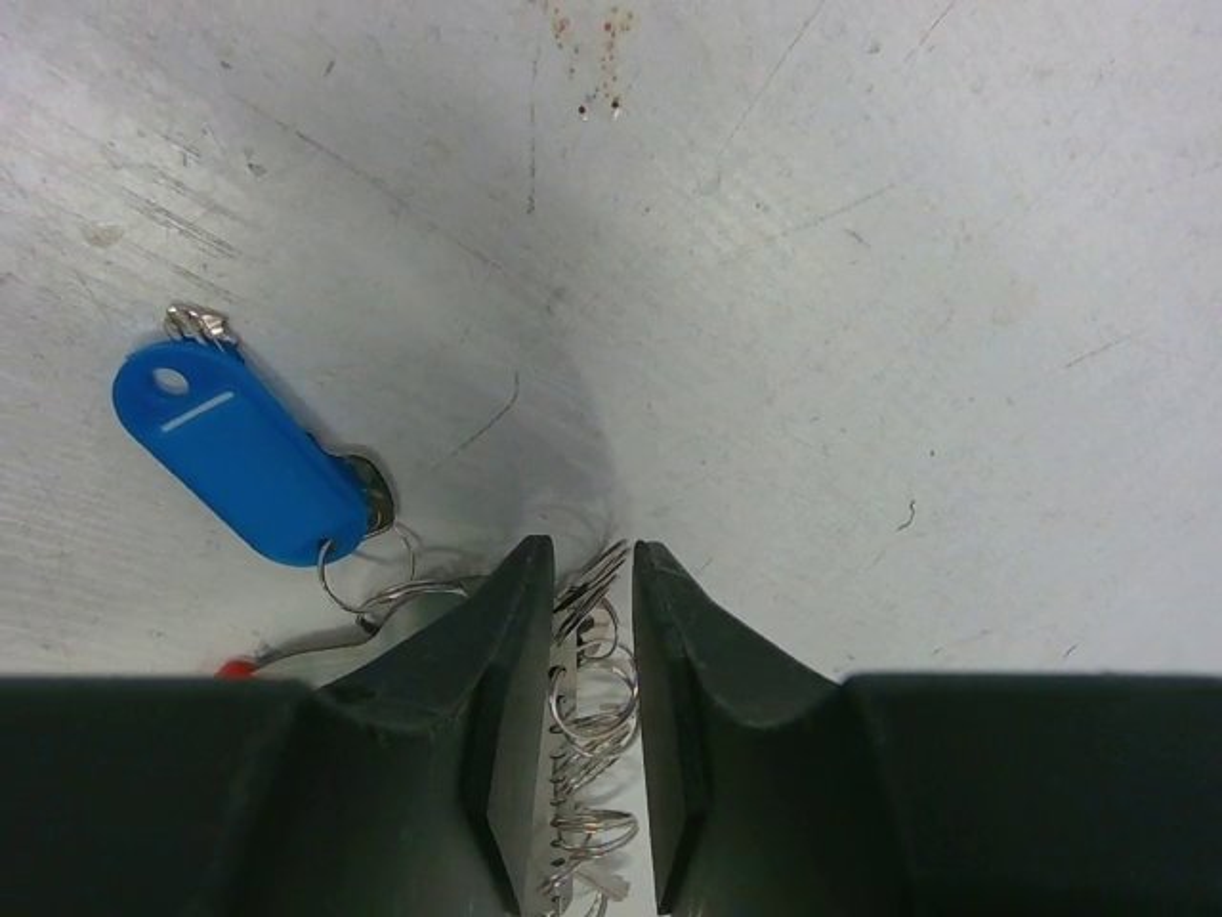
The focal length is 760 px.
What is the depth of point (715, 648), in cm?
8.7
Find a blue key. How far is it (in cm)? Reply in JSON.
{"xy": [239, 455], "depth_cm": 12.3}
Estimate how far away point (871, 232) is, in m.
0.142
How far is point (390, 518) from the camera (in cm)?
14.2
